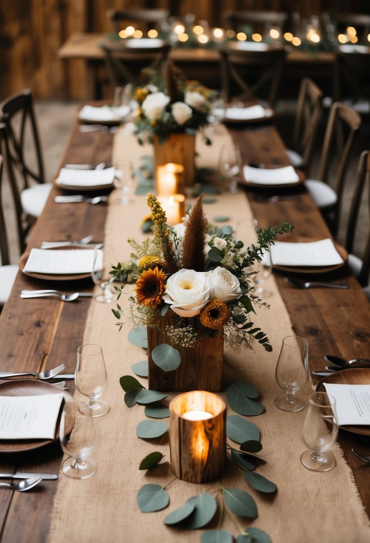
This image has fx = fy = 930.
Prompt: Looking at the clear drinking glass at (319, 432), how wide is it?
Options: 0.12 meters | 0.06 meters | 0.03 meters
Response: 0.06 meters

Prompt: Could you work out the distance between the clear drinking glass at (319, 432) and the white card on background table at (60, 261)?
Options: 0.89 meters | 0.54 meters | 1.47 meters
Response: 0.89 meters

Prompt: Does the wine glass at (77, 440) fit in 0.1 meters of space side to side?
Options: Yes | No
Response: Yes

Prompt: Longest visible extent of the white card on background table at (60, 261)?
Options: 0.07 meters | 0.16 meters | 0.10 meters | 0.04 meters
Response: 0.16 meters

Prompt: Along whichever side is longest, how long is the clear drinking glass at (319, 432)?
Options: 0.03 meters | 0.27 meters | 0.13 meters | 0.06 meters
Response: 0.13 meters

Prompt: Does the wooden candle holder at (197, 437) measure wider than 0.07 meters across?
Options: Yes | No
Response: Yes

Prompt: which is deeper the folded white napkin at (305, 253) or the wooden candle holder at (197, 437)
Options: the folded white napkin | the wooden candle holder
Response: the folded white napkin

